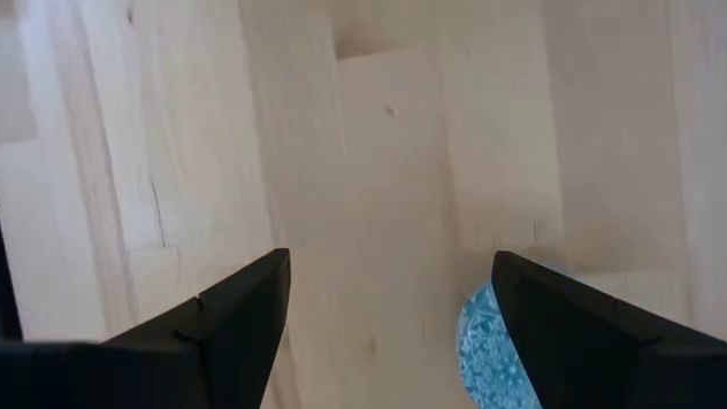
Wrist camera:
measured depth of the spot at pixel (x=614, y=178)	16.4 cm
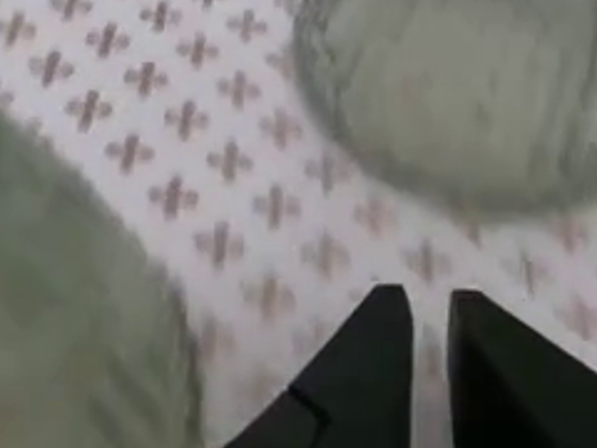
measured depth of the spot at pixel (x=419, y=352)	11.6 cm
